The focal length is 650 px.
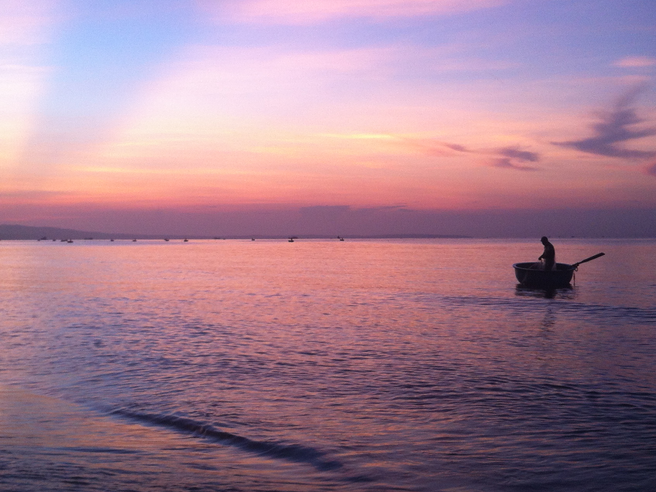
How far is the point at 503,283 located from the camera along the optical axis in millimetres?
50084

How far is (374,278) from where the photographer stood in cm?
5535

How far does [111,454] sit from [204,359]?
8.15 m

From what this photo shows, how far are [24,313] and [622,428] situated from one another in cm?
2471

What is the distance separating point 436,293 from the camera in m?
39.7

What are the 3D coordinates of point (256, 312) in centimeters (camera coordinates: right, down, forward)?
(-325, 303, 2918)

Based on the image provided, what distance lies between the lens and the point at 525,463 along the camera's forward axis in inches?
362

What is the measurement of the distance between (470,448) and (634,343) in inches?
537

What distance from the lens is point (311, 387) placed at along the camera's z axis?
553 inches

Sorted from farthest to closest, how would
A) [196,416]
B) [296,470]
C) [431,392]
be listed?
[431,392]
[196,416]
[296,470]

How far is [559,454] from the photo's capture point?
380 inches

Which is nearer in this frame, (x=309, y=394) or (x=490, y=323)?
(x=309, y=394)

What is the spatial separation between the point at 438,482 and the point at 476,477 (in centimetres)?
55

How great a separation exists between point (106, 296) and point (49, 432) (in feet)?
93.4

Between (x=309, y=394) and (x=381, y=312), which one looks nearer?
(x=309, y=394)

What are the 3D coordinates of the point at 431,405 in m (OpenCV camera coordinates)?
(1.93, 3.01, 12.48)

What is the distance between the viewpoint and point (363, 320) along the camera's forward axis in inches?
1047

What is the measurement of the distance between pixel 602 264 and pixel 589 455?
7835 centimetres

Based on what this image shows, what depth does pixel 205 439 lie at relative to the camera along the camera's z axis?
10.1 meters

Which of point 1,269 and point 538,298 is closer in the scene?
point 538,298

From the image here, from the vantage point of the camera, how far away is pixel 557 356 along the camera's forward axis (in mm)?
18640

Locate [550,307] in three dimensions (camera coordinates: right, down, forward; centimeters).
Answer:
(1076, 300, 3248)

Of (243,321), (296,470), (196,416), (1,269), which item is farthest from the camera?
(1,269)
